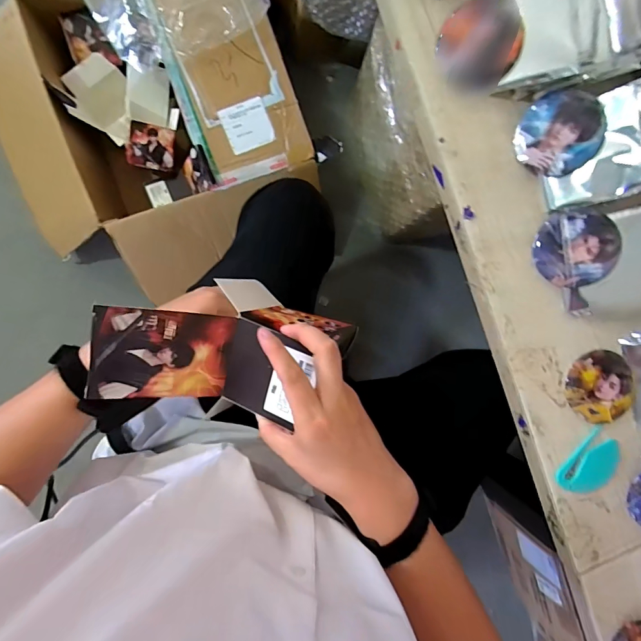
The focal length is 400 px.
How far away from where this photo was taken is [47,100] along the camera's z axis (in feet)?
2.68

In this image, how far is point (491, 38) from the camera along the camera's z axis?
36.5cm

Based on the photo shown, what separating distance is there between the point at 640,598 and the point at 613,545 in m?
0.07

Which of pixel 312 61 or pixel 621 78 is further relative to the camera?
pixel 312 61

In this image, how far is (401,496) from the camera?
14.21 inches

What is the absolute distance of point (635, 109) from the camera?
1.140ft

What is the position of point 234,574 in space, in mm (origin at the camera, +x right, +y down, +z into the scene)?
(-60, 177, 277)

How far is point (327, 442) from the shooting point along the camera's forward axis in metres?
0.34

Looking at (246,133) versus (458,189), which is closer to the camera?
(458,189)

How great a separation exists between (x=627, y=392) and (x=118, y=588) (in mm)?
459

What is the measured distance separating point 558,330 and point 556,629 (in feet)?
3.44

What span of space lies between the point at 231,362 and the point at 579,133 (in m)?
0.38

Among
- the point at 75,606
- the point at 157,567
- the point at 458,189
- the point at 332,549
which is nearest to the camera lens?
the point at 75,606

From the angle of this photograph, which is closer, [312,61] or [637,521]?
[637,521]

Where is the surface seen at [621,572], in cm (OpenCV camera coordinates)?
(31.3, 26.3, 41.5)

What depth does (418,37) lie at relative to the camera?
0.37 metres

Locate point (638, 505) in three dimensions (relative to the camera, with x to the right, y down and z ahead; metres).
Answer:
(0.323, 0.188, 0.406)

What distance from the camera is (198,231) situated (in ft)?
2.89

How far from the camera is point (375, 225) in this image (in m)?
1.08

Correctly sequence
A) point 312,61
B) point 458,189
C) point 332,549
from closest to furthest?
point 332,549 → point 458,189 → point 312,61

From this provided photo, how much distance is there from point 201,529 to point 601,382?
393 mm

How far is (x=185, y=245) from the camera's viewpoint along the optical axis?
0.89m

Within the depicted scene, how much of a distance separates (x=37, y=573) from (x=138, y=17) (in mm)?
1005
